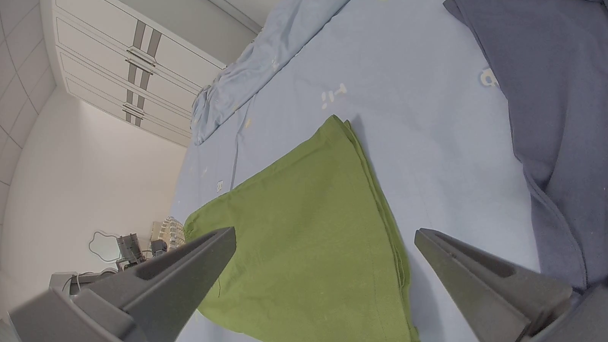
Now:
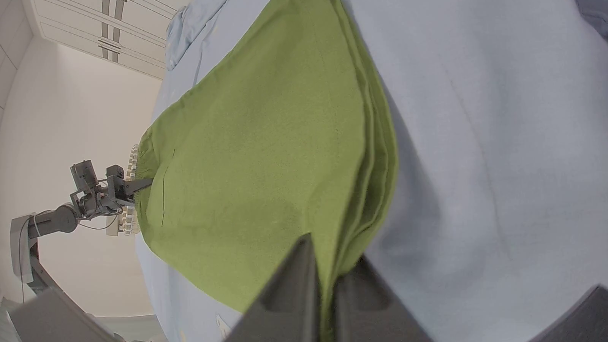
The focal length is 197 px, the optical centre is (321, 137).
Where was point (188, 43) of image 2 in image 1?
[217, 125]
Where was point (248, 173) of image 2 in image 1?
[306, 260]
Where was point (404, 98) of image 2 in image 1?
[402, 219]
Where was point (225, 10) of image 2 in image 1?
[255, 107]
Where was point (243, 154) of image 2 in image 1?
[300, 247]
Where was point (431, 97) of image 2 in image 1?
[416, 219]
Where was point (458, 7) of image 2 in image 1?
[433, 159]
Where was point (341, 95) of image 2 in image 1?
[366, 217]
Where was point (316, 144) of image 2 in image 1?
[353, 244]
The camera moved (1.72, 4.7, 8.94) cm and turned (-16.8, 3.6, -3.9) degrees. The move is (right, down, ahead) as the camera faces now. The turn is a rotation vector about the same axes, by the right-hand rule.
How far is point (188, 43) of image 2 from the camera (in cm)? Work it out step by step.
Same point in image 1: (217, 125)
Lens distortion: too large to triangulate
Estimated depth ≈ 57.9 cm
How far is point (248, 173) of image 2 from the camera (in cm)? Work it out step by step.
Same point in image 1: (306, 260)
Lens distortion: too large to triangulate
Estimated depth ≈ 14.4 cm
